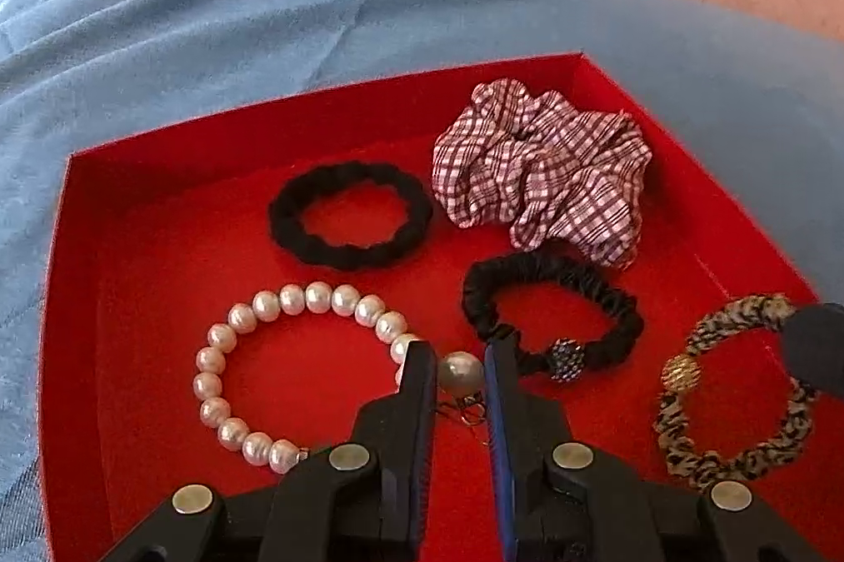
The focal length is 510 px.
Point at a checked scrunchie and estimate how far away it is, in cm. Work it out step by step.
Position in the image: (541, 168)
Edge pixels: (435, 142), (642, 198)
Span in pixels = sqrt((642 - 435)^2 + (198 - 142)^2) = 214 px
True span ≈ 7.9 cm
Distance from the camera = focal length * true span / span in pixels = 510 * 7.9 / 214 = 18.8 cm
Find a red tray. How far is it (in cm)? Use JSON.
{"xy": [82, 301], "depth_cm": 14.2}
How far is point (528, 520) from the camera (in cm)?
6.9
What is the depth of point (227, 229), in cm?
18.4
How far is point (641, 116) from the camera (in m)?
0.208
